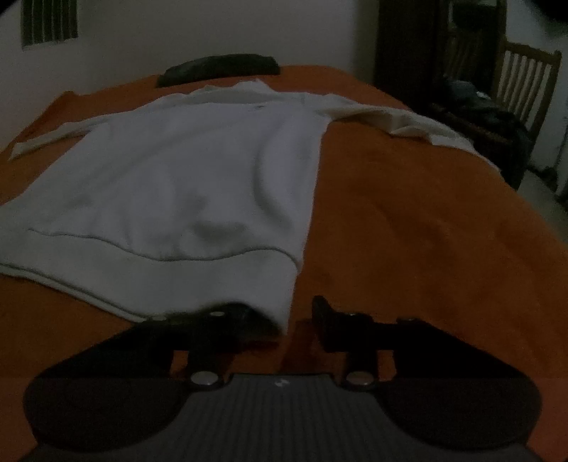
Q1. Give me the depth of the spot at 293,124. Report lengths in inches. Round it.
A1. The depth is 16 in.

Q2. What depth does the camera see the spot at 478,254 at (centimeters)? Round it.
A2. Its depth is about 22 cm.

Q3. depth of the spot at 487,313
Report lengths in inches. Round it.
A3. 7 in or so.

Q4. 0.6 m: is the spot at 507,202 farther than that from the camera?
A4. no

